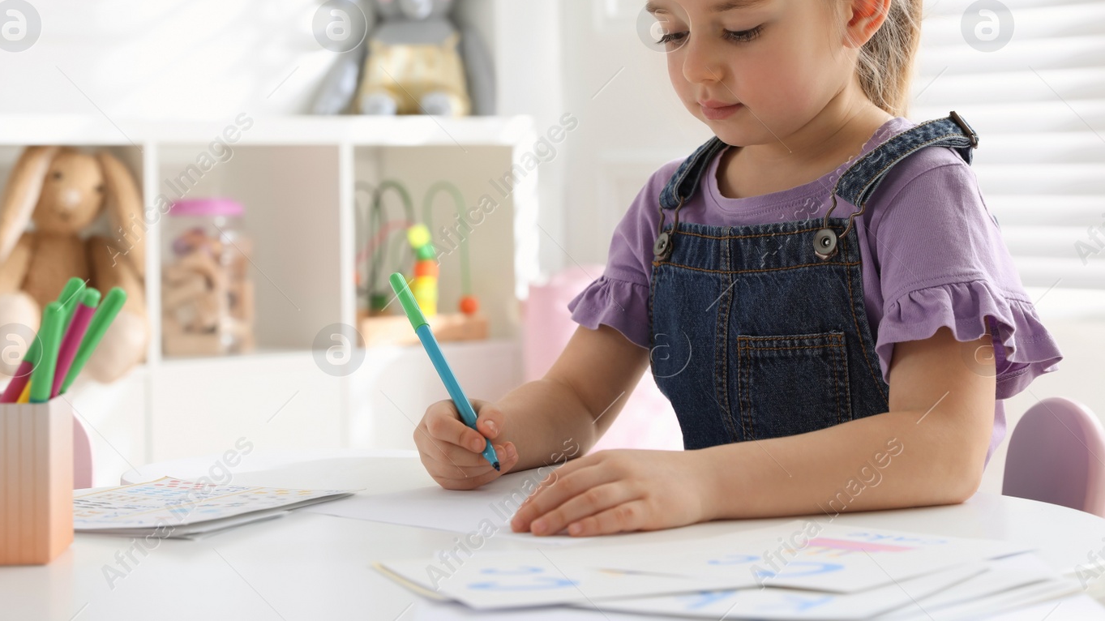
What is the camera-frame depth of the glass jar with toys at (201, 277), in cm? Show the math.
Opposite edges: (207, 197), (207, 355)
True size across the line of sight ≈ 26.9 cm
Size in the image = 355 - 197 = 158 px
Focal length ≈ 1220 px
Depth = focal length * true size / size in the image = 1220 * 26.9 / 158 = 207.7 cm
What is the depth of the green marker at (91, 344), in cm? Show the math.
Opposite edges: (123, 289), (59, 392)
True size across the line of sight ≈ 6.6 cm
Size in the image = sqrt((123 - 59)^2 + (392 - 289)^2) = 121 px
Depth = focal length * true size / size in the image = 1220 * 6.6 / 121 = 66.5 cm
